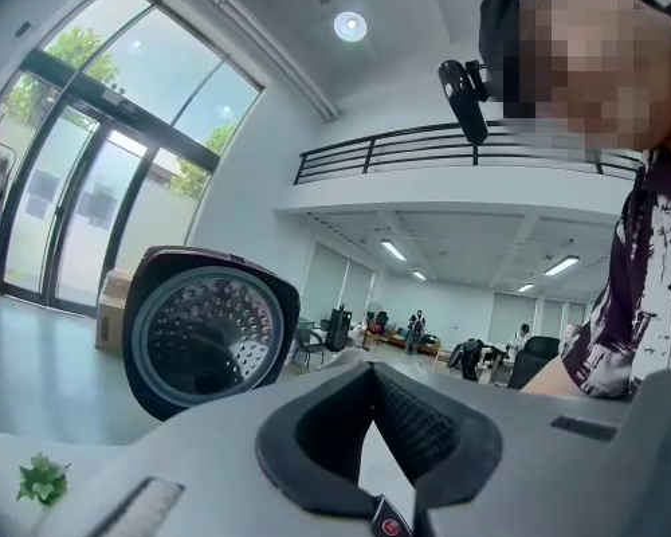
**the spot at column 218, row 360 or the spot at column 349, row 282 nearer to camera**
the spot at column 218, row 360

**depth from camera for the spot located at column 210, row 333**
0.9 feet

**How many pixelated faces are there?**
There is one pixelated face.

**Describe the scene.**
A black gripper is seen up close in a bright, white-walled room with tall glass doors on the left and a railed upper level. A dark object with a round, dotted opening stands to the left, near a small green plant. A person in a black-and-white patterned top is close by on the right, with other people and chairs farther back.

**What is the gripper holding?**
Nothing.

